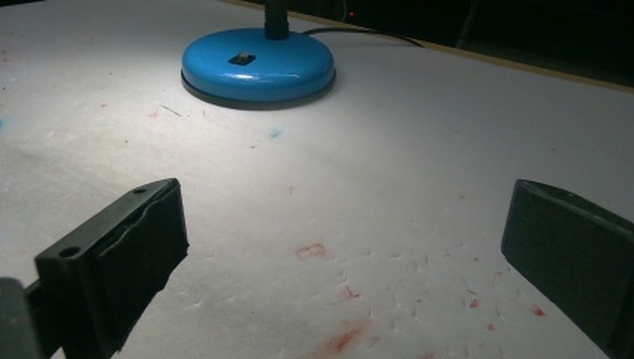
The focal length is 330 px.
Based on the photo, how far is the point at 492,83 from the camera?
0.33 metres

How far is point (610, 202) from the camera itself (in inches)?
7.74

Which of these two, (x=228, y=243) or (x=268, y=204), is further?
(x=268, y=204)

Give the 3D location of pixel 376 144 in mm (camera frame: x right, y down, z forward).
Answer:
(43, -26, 231)

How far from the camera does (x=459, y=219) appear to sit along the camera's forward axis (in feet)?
0.58

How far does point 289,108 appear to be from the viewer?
26.4cm

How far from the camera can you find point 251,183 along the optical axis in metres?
0.19

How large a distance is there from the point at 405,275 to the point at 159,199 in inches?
4.47

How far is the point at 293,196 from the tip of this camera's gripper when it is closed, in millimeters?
76

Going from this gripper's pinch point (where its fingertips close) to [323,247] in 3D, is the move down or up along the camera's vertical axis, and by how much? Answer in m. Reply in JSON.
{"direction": "down", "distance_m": 0.025}

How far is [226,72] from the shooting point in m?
0.25

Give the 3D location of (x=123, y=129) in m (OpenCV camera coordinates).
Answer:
(-0.136, -0.036, 0.228)

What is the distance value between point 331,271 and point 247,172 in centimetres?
8.4

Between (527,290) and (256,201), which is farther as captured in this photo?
(256,201)

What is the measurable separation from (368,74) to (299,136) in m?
0.14

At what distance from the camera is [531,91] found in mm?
320

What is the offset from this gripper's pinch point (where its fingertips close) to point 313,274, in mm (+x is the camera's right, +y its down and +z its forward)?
(-10, 34, 34)

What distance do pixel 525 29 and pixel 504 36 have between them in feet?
0.25

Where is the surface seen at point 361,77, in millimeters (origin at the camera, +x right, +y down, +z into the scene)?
(45, -103, 322)

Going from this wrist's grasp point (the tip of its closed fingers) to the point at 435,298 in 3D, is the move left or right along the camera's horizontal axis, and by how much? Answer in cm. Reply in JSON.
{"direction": "right", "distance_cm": 4.3}

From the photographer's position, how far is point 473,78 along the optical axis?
0.34m

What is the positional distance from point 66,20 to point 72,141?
0.30m

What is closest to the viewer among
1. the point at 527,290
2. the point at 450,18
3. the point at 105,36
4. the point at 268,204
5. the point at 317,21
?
the point at 527,290

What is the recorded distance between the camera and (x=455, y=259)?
0.516 feet

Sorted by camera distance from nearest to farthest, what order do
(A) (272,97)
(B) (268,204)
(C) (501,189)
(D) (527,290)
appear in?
(D) (527,290) → (B) (268,204) → (C) (501,189) → (A) (272,97)

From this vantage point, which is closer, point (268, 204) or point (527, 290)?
point (527, 290)

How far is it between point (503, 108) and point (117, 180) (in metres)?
0.31
